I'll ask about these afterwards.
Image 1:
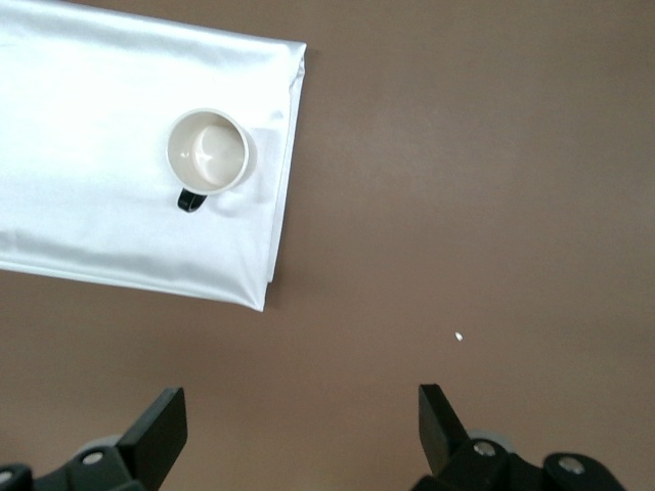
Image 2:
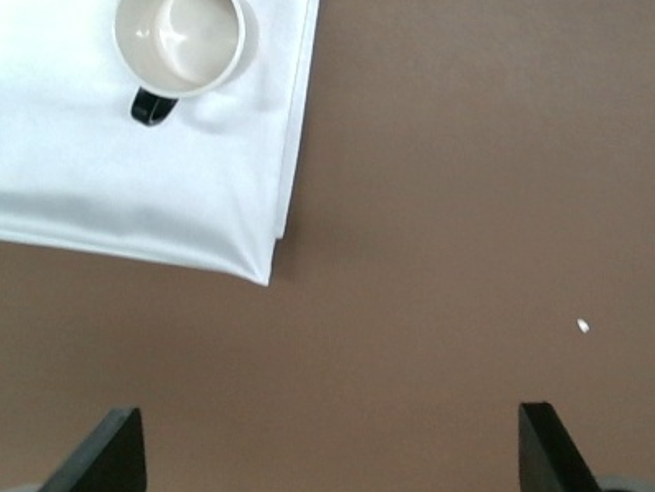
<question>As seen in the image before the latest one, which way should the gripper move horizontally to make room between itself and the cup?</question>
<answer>Right</answer>
